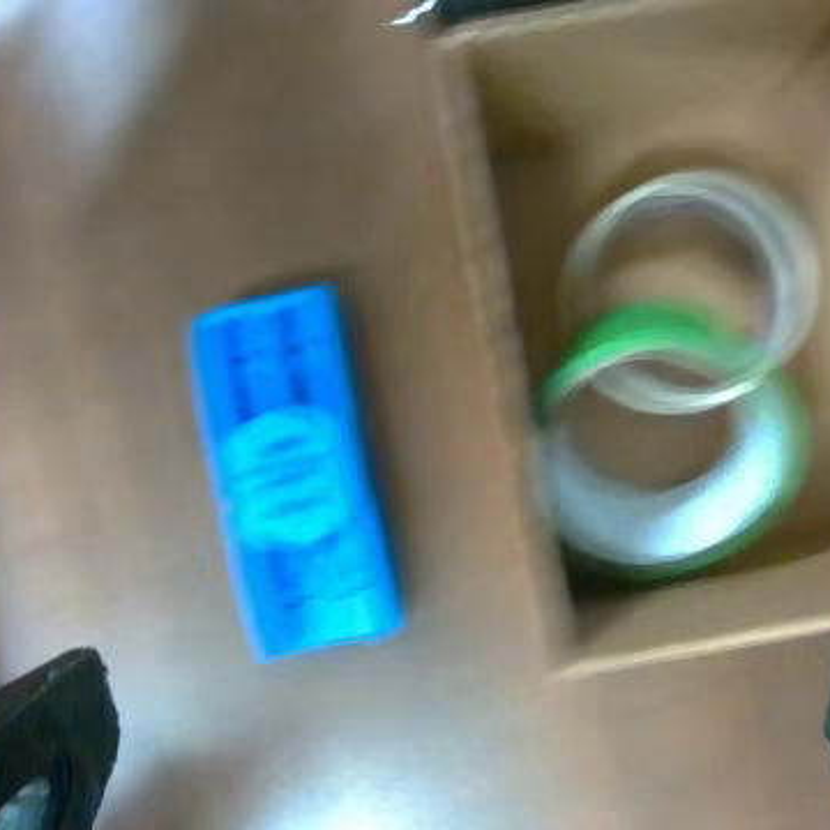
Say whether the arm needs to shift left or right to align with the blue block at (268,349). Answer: left
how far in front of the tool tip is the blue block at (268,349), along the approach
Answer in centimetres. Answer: 21.1
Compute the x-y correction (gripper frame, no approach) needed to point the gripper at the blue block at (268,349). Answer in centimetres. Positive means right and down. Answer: [-8.6, 3.0]
